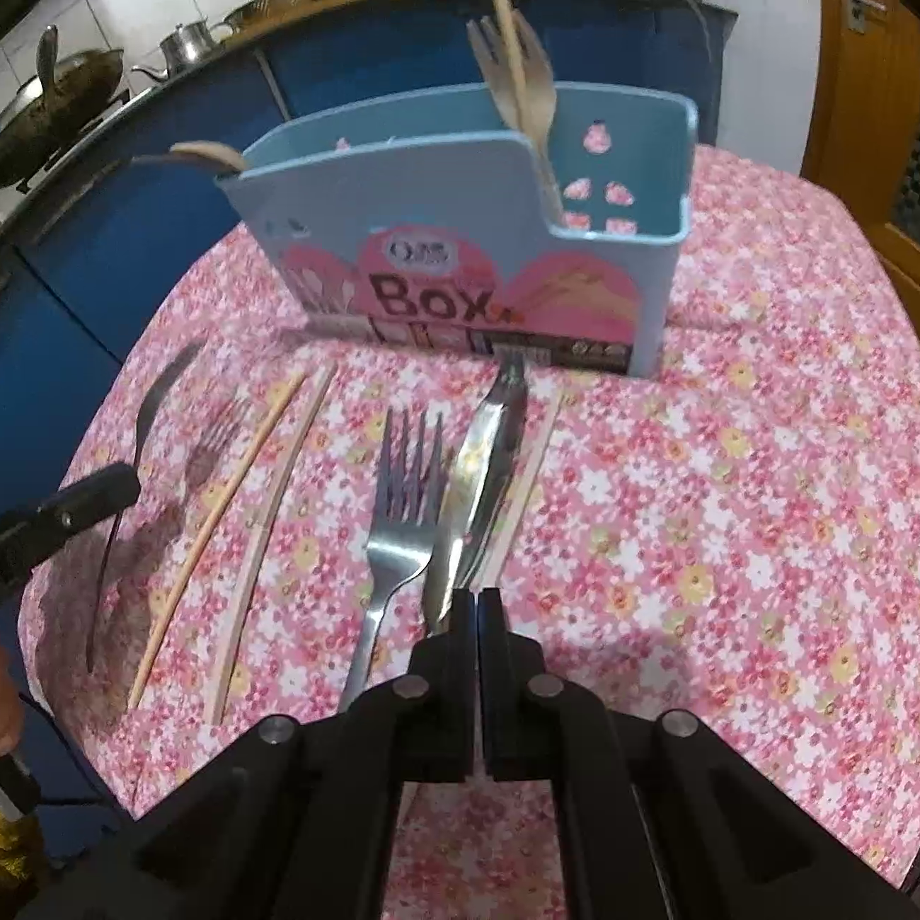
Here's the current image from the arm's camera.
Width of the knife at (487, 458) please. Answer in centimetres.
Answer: approx. 2.1 centimetres
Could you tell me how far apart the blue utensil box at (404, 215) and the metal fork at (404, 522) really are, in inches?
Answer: approx. 4.4 inches
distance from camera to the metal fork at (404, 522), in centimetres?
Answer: approx. 16.1 centimetres
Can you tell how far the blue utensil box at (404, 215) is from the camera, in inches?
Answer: approx. 5.0 inches
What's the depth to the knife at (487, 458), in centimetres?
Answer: approx. 16.5 centimetres
